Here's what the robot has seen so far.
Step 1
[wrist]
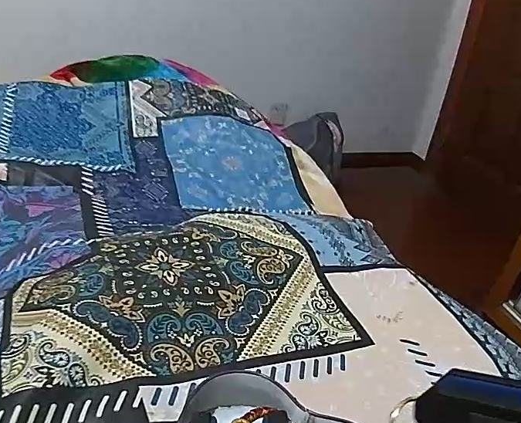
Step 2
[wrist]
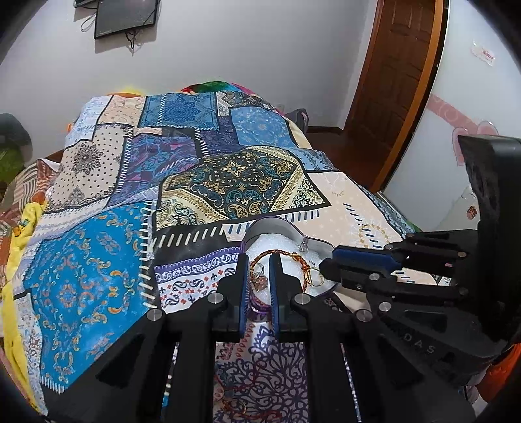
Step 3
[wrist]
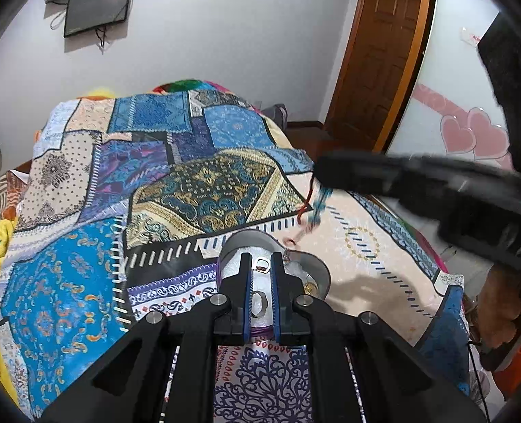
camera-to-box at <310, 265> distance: 7.5 inches
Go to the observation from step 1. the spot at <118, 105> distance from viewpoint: 28.3 inches
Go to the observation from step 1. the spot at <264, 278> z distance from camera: 13.4 inches
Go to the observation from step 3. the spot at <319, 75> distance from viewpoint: 65.8 inches
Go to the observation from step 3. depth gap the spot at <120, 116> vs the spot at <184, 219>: 10.0 inches
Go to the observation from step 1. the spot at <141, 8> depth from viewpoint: 53.6 inches
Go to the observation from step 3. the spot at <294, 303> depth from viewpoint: 3.0 inches
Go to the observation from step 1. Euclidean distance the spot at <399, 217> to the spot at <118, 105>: 56.7 inches
